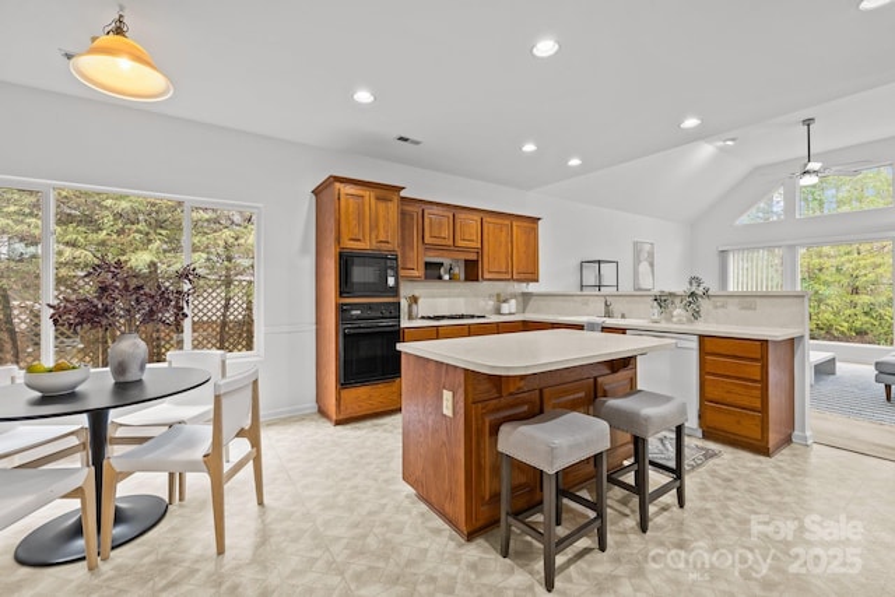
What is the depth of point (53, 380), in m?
1.865
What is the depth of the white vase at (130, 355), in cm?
212.5
